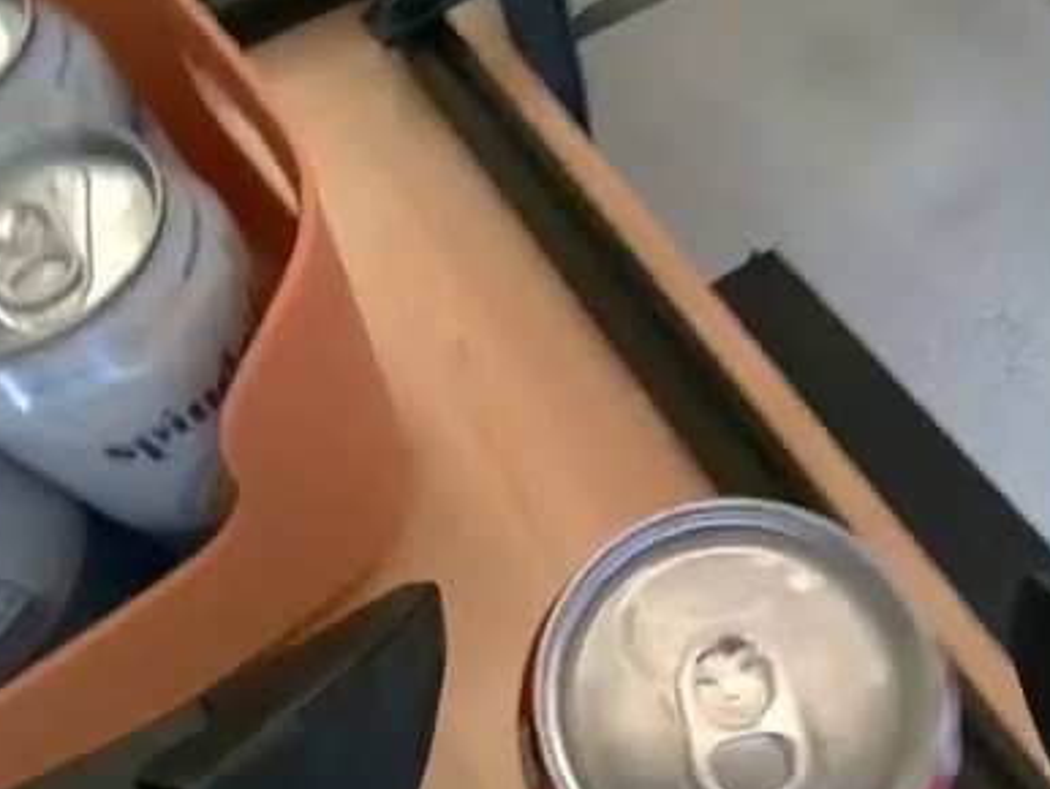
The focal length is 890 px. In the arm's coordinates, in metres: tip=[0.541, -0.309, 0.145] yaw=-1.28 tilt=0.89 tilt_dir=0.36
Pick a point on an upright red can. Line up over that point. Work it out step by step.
Upright red can: at (741, 727)
Going straight down, the gripper lands at: (738, 667)
Offset right in the image ≈ 0.001 m
Offset up in the image ≈ -0.008 m
Image right, in the arm's axes = (cos(yaw), sin(yaw)) = (cos(-1.28), sin(-1.28)) = (0.287, -0.958)
Image up, in the arm's axes = (-sin(yaw), cos(yaw)) = (0.958, 0.287)
Move = offset right × image right + offset up × image up = 0.001 × (0.287, -0.958) + (-0.008) × (0.958, 0.287) = (-0.007, -0.003) m
New position = tip + move = (0.541, -0.309) + (-0.007, -0.003) = (0.534, -0.312) m
Distance to move = √((-0.007)² + (-0.003)²) = 0.008 m
Lined up already (within 0.02 m)? 0.008 < 0.02, so yes
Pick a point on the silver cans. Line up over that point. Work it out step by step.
Silver cans: at (42, 295)
Going straight down, the gripper lands at: (738, 667)
Offset right in the image ≈ -0.121 m
Offset up in the image ≈ 0.070 m
Image right, in the arm's axes = (cos(yaw), sin(yaw)) = (cos(-1.28), sin(-1.28)) = (0.287, -0.958)
Image up, in the arm's axes = (-sin(yaw), cos(yaw)) = (0.958, 0.287)
Move = offset right × image right + offset up × image up = -0.121 × (0.287, -0.958) + 0.070 × (0.958, 0.287) = (0.032, 0.136) m
New position = tip + move = (0.541, -0.309) + (0.032, 0.136) = (0.573, -0.173) m
Distance to move = √(0.032² + 0.136²) = 0.140 m
Lined up already (within 0.02 m)? 0.140 ≥ 0.02, so no
